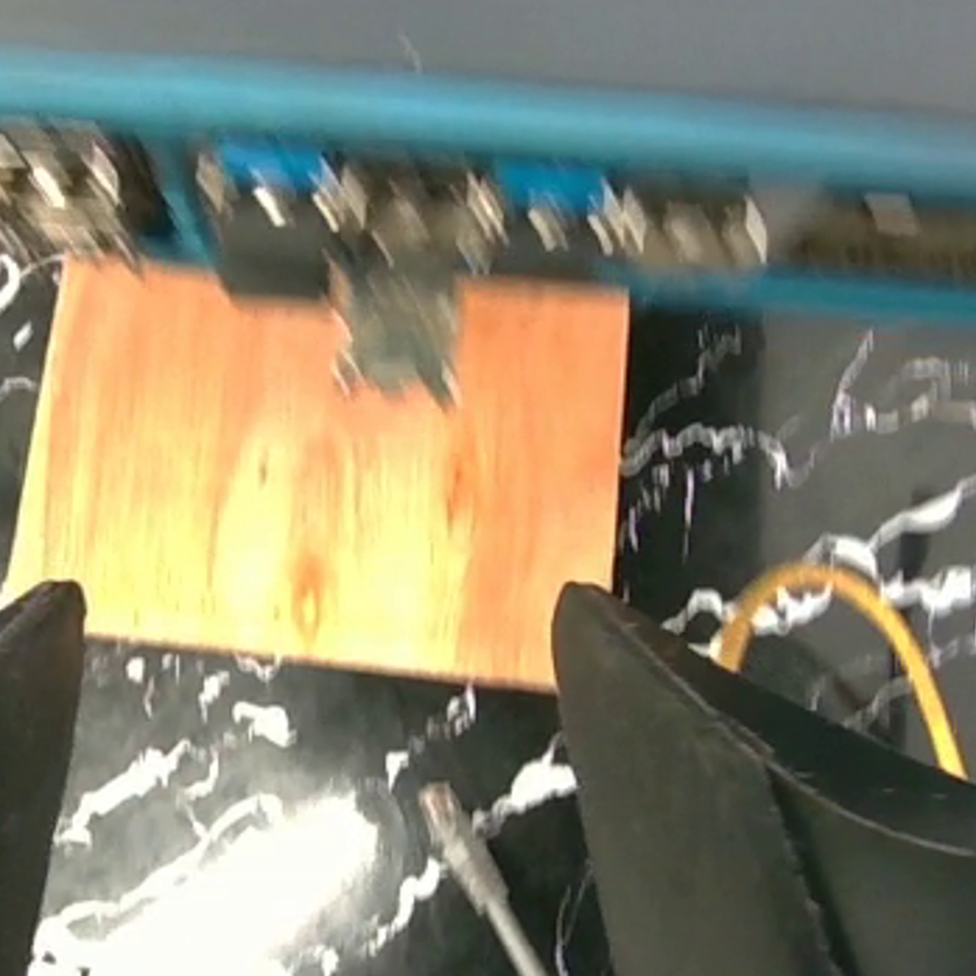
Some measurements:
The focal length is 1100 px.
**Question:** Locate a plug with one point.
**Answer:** (395,328)

